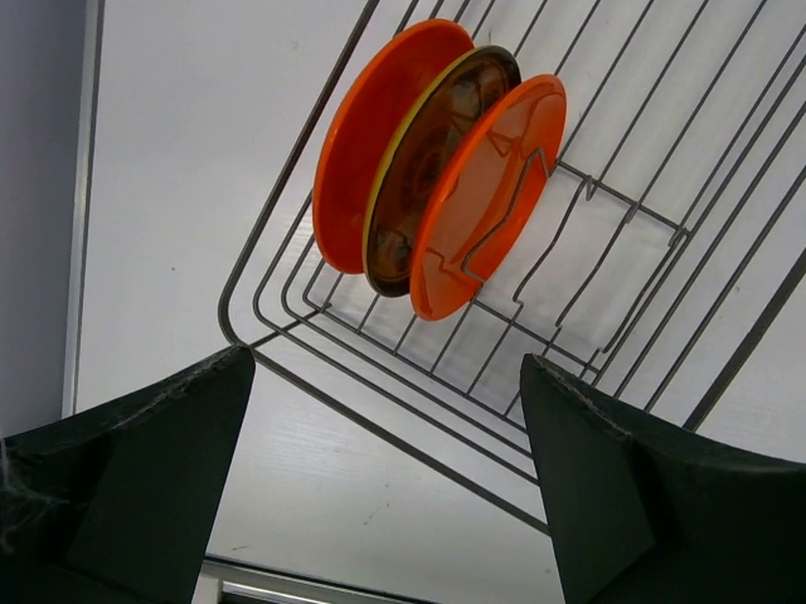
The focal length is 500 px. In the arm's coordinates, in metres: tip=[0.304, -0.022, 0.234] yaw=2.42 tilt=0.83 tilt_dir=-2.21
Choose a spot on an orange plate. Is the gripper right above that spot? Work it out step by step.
Orange plate: at (469, 210)
Going straight down, the gripper lands at: (420, 308)
Offset right in the image ~ 0.031 m
Offset up in the image ~ 0.058 m
Image right, in the arm's axes = (cos(yaw), sin(yaw)) = (cos(2.42), sin(2.42)) = (-0.751, 0.661)
Image up, in the arm's axes = (-sin(yaw), cos(yaw)) = (-0.661, -0.751)
Move = offset right * image right + offset up * image up = 0.031 * (-0.751, 0.661) + 0.058 * (-0.661, -0.751) = (-0.062, -0.023) m
Target = tip + move = (0.304, -0.022) + (-0.062, -0.023) = (0.242, -0.045) m
Length of the move = sqrt((-0.062)**2 + (-0.023)**2) = 0.066 m
Lined up (within 0.02 m)? 0.066 >= 0.02, so no
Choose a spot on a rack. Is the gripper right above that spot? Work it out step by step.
Rack: at (631, 263)
Going straight down, the gripper lands at: (420, 308)
Offset right in the image ~ 0.149 m
Offset up in the image ~ 0.034 m
Image right, in the arm's axes = (cos(yaw), sin(yaw)) = (cos(2.42), sin(2.42)) = (-0.751, 0.661)
Image up, in the arm's axes = (-sin(yaw), cos(yaw)) = (-0.661, -0.751)
Move = offset right * image right + offset up * image up = 0.149 * (-0.751, 0.661) + 0.034 * (-0.661, -0.751) = (-0.134, 0.073) m
Target = tip + move = (0.304, -0.022) + (-0.134, 0.073) = (0.170, 0.051) m
Length of the move = sqrt((-0.134)**2 + 0.073**2) = 0.153 m
Lined up (within 0.02 m)? 0.153 >= 0.02, so no
